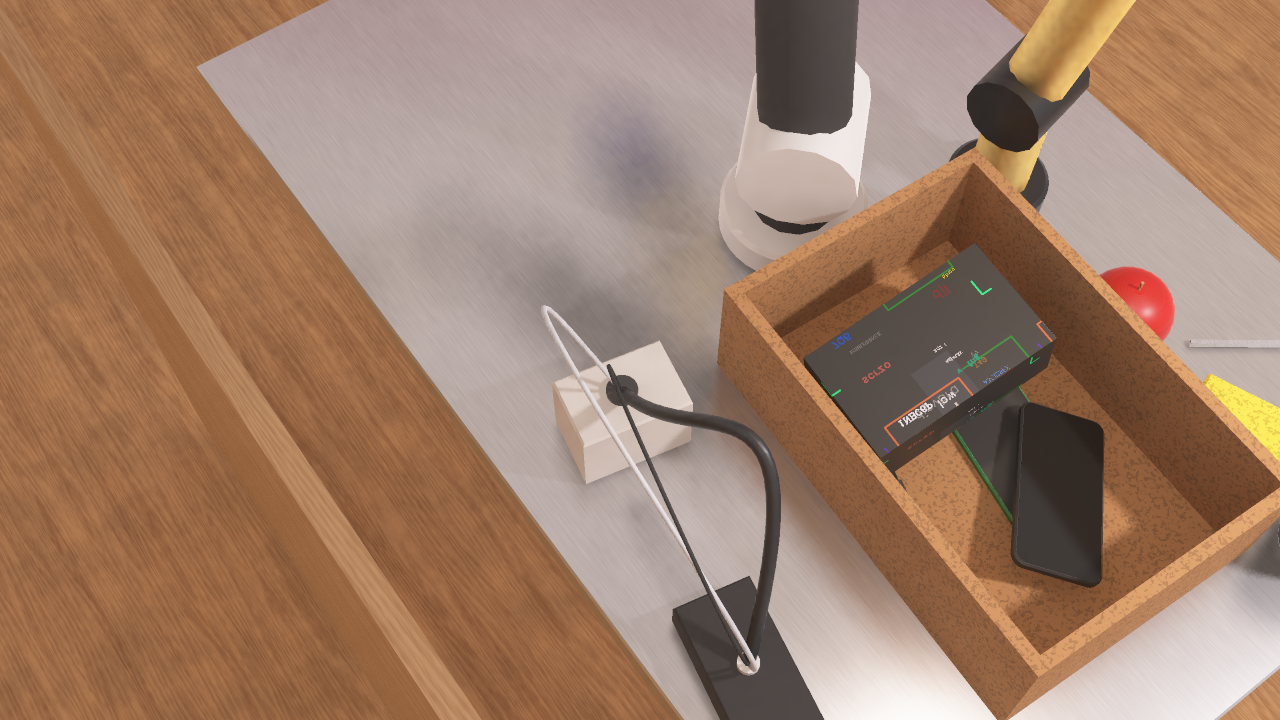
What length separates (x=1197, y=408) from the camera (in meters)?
1.123

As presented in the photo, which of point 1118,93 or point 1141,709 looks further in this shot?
point 1118,93

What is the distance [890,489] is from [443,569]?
89.0 centimetres

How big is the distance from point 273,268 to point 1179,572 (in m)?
1.390

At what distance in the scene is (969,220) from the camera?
1277mm

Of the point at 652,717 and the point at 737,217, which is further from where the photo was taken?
the point at 652,717

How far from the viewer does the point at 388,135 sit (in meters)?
1.390

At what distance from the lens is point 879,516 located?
1.114 m

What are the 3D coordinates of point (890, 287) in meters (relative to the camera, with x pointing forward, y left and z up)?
(1.302, -0.224, 0.065)

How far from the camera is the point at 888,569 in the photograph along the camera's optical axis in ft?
3.785

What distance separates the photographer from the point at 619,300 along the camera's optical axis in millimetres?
1298

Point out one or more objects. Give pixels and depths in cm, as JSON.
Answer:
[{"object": "phone", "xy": [1058, 495], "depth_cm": 117.4}]

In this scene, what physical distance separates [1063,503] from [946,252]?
268 mm

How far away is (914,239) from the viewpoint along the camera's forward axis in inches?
50.39

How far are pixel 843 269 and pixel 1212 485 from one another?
13.52 inches

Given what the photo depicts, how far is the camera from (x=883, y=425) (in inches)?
44.64

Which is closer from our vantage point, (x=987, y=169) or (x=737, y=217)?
(x=987, y=169)

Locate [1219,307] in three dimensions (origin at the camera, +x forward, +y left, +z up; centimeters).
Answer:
(129.5, -51.6, 4.7)
